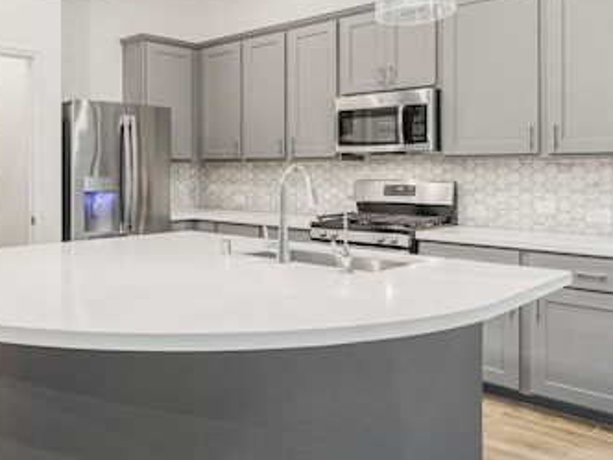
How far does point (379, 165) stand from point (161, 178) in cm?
165

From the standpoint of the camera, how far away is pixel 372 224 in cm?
407

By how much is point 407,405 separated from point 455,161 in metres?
2.56

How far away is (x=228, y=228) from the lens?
478 centimetres

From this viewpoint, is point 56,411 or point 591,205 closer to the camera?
point 56,411

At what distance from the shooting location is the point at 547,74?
360 centimetres

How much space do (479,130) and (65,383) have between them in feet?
9.66

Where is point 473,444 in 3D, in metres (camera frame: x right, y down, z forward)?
(0.59, 0.78, 2.49)

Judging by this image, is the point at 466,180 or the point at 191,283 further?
the point at 466,180

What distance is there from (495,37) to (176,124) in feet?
8.65

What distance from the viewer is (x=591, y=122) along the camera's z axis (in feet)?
11.5

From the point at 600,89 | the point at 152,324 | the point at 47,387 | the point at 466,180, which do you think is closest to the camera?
the point at 152,324

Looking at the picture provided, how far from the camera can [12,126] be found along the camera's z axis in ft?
13.7

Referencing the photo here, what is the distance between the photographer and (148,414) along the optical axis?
1.66 meters

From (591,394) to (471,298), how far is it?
192 cm

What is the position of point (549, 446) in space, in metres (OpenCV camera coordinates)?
(1.07, 0.96, 3.12)

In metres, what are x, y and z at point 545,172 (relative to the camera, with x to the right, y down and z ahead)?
(1.40, -0.36, 3.96)

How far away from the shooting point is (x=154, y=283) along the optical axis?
1.88 m

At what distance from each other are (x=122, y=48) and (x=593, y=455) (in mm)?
4323

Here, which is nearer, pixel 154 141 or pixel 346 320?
pixel 346 320

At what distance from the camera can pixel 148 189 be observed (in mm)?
4607

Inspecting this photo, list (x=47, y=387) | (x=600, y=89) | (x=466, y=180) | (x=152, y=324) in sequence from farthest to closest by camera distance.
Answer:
(x=466, y=180) > (x=600, y=89) > (x=47, y=387) > (x=152, y=324)

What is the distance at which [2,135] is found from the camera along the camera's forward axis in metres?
4.24
